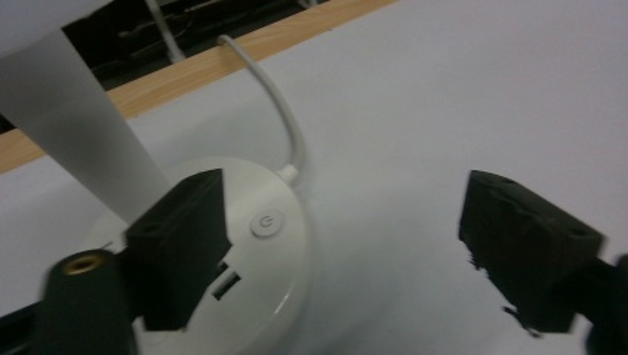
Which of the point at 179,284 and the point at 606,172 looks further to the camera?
the point at 606,172

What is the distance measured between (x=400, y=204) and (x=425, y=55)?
0.524 ft

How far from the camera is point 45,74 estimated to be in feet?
0.25

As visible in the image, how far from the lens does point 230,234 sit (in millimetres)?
156

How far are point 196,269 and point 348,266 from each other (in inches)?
4.22

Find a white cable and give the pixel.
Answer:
(280, 102)

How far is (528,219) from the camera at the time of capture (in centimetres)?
6.9

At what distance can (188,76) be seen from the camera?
334 millimetres

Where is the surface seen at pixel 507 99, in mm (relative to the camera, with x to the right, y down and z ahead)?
(142, -57, 235)

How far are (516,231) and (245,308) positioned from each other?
0.10 meters

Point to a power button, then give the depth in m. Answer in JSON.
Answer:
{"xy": [265, 222], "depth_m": 0.157}

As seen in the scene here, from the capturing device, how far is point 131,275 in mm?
66

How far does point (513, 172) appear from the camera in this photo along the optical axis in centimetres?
19.6

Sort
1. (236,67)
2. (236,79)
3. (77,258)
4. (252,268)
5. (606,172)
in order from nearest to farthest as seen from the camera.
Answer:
1. (77,258)
2. (252,268)
3. (606,172)
4. (236,79)
5. (236,67)

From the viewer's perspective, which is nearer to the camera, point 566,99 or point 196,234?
point 196,234

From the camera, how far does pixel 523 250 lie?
0.231 ft

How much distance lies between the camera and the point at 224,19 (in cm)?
181.5

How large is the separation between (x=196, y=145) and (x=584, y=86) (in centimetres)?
29.1

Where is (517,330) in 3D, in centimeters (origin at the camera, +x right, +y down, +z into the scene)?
(9.2, 6.9, 14.3)
